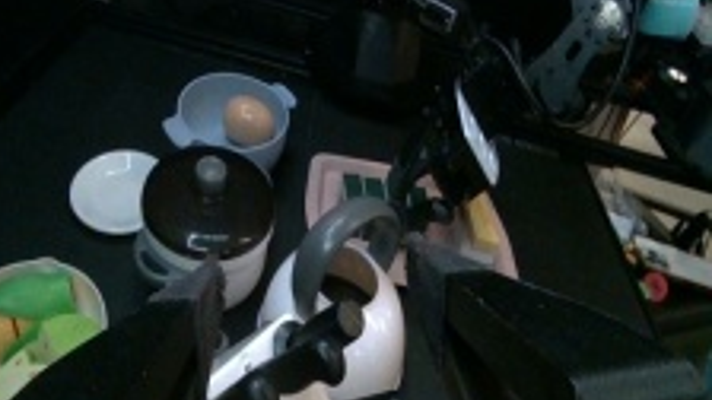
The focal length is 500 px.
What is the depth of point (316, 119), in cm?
58.9
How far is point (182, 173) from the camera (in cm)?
38.8
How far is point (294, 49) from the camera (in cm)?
67.4
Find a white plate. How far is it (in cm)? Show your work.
Location: (106, 195)
Edge pixels: (100, 231), (117, 150)
Span in the image = √((117 - 100)² + (231 - 150)²) = 83 px
Real span ≈ 7.8 cm
Depth = focal length × real span / span in the image = 500 × 7.8 / 83 = 47.0 cm
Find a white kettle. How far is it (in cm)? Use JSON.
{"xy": [332, 246], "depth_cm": 30.8}
